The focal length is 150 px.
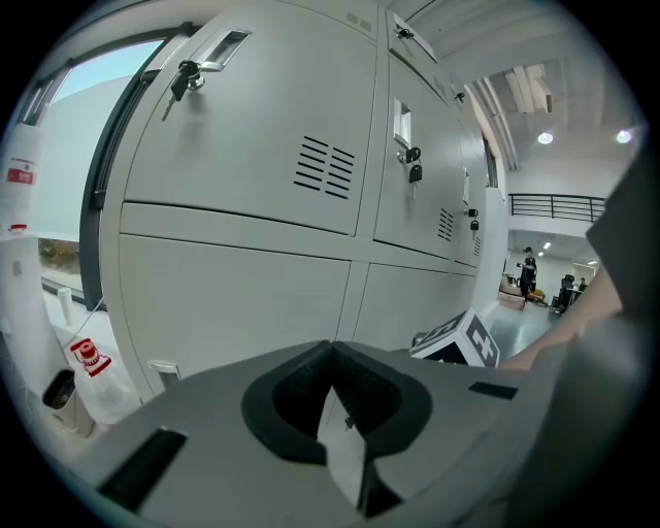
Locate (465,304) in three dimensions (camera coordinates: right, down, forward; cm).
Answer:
(49.4, 16.0, 44.3)

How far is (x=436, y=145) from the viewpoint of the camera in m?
0.243

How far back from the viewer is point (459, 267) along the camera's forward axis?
1.161 feet

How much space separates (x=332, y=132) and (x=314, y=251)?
14.3 cm

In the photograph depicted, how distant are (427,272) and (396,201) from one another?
0.522 feet

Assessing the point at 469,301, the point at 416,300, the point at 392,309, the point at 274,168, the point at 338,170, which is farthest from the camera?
the point at 469,301

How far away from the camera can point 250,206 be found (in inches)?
5.27

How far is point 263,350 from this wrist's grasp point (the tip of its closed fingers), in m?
0.112

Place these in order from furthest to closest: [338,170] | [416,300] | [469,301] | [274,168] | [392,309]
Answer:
[469,301], [416,300], [392,309], [338,170], [274,168]

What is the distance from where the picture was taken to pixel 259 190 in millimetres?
135

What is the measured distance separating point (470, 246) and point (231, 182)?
58.9 cm

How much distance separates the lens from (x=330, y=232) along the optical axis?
0.173 meters

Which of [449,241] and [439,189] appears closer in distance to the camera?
[439,189]

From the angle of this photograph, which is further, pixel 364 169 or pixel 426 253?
pixel 426 253

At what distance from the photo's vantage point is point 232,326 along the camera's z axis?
0.143 m

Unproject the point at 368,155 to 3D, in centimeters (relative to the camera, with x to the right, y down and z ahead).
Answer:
(5.3, -13.8, 17.8)

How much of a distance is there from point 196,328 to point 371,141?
0.308m

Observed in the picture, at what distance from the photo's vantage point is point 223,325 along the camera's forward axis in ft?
0.454

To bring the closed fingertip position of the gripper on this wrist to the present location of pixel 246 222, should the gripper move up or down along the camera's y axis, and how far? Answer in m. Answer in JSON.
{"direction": "up", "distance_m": 0.090}

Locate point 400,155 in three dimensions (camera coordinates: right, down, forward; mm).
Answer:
(111, -162, 200)

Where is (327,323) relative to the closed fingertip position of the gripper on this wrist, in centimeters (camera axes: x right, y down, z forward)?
(-0.9, 2.7, 8.1)

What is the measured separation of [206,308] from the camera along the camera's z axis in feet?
0.425

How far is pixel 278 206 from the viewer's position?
0.476 ft

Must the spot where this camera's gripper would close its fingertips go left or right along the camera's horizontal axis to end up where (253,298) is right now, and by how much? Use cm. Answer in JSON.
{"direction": "left", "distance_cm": 8.5}

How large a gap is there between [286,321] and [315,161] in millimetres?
181

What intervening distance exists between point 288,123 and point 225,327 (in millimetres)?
228

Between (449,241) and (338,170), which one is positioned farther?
(449,241)
